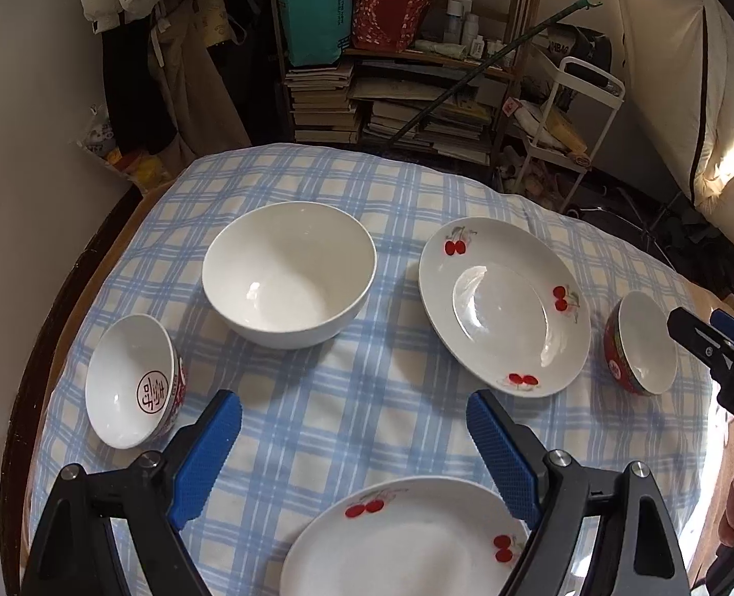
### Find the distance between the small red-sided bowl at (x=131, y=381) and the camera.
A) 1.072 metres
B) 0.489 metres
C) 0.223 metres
C

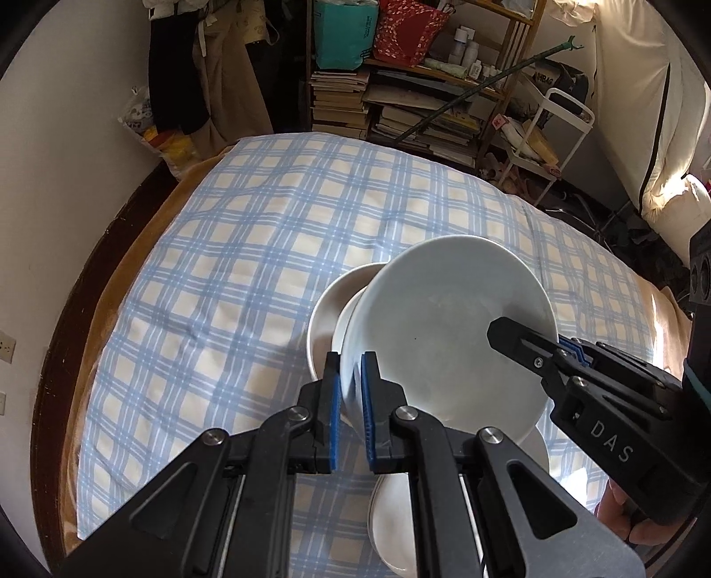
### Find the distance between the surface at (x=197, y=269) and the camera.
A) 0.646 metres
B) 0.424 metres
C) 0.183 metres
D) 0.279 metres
D

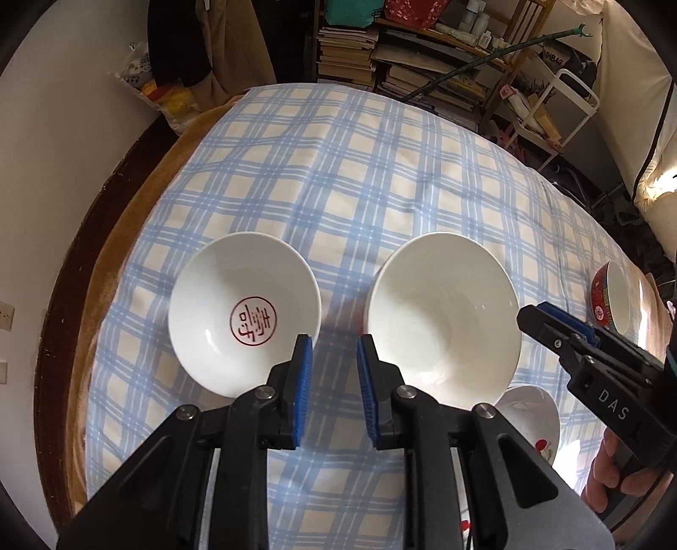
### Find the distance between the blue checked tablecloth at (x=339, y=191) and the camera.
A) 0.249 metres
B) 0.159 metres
A

